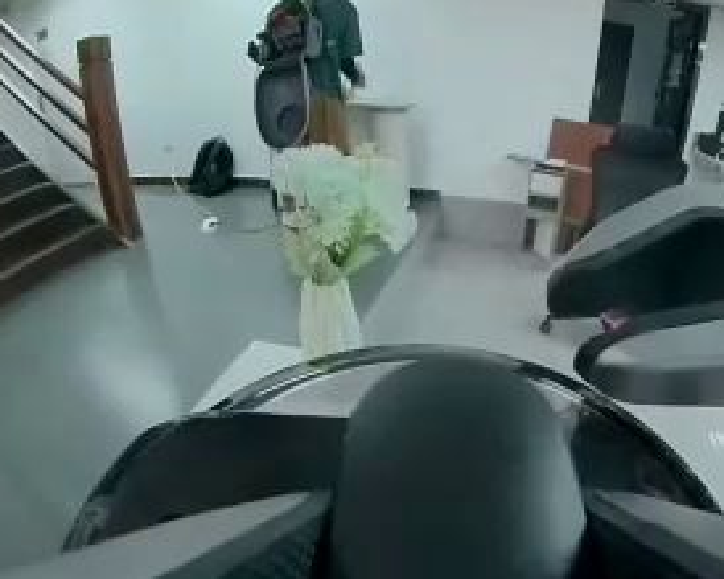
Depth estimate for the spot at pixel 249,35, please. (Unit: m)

Estimated at 2.96 meters.

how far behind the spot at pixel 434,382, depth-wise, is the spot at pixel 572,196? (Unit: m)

Roughly 2.24 meters.

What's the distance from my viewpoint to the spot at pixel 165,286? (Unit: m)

Depth: 2.12 meters.

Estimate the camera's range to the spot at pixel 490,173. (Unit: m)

It's about 2.85 meters away.

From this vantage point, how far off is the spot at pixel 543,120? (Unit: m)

Roughly 2.55 meters from the viewpoint.

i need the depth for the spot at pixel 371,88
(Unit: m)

2.86 meters.

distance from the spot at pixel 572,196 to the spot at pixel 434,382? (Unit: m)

My estimate is 2.69 meters.

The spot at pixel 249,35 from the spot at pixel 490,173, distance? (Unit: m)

They're about 2.23 meters apart.

